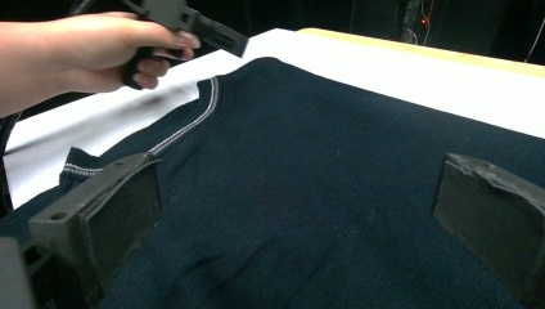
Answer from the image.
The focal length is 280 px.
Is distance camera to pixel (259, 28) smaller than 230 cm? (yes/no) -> Yes.
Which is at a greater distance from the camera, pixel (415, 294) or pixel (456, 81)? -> Pixel (456, 81) is the more distant one.
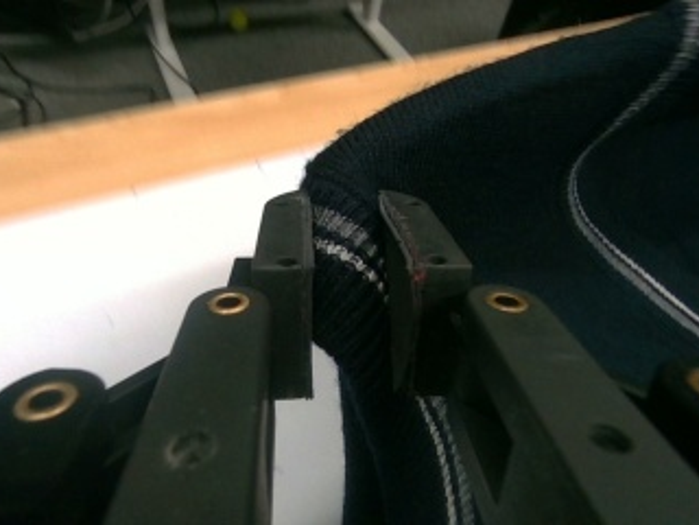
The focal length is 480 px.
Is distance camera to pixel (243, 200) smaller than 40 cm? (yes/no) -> Yes.
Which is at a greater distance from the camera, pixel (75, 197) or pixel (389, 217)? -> Pixel (75, 197) is the more distant one.
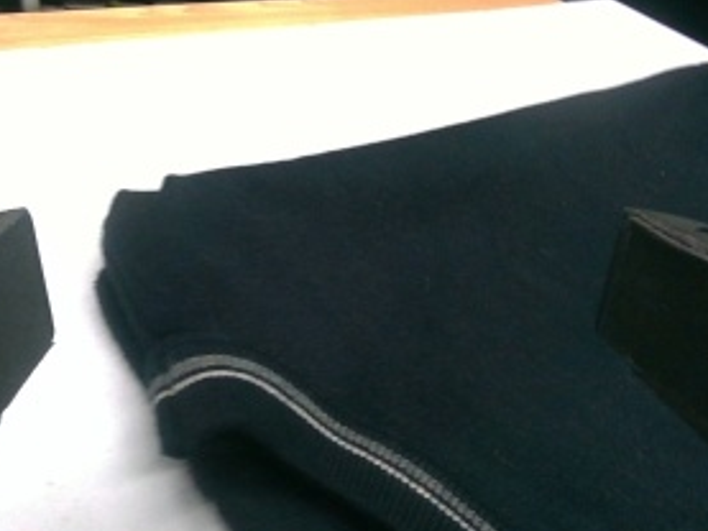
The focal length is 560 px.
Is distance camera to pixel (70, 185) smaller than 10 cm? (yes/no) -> No.
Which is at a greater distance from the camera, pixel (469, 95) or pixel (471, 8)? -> Pixel (471, 8) is the more distant one.
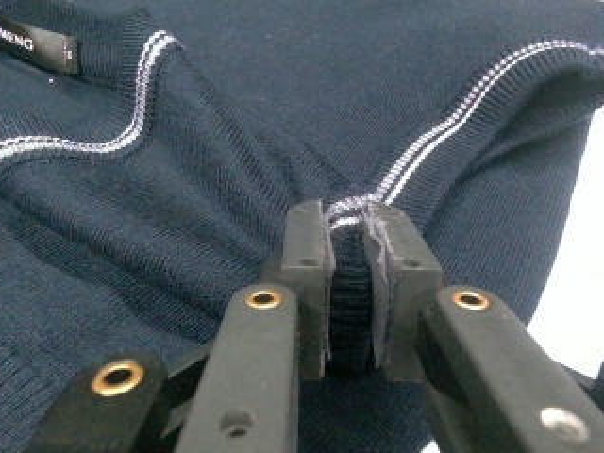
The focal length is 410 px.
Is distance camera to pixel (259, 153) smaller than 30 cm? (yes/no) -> Yes.
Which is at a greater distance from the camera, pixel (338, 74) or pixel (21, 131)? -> Pixel (338, 74) is the more distant one.
